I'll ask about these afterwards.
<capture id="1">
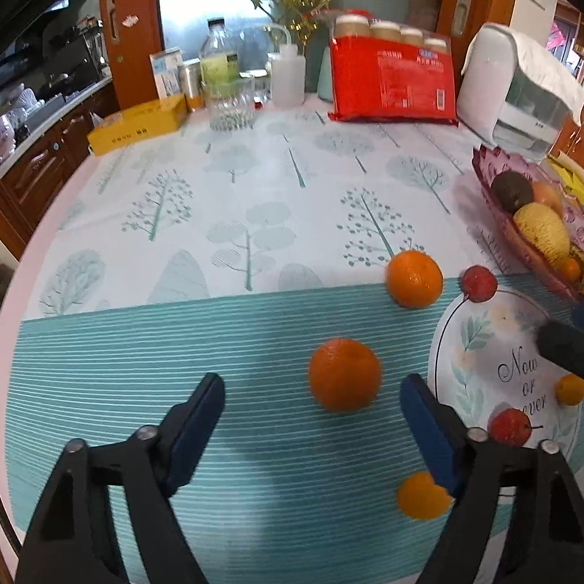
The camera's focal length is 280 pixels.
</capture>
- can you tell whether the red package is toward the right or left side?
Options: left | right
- right
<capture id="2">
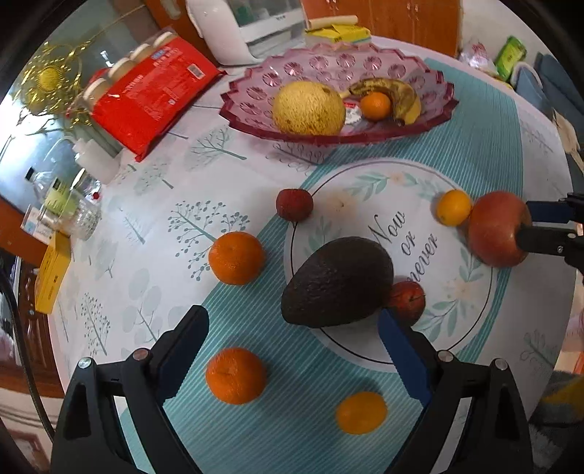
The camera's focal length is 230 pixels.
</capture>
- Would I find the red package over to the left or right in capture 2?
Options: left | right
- left
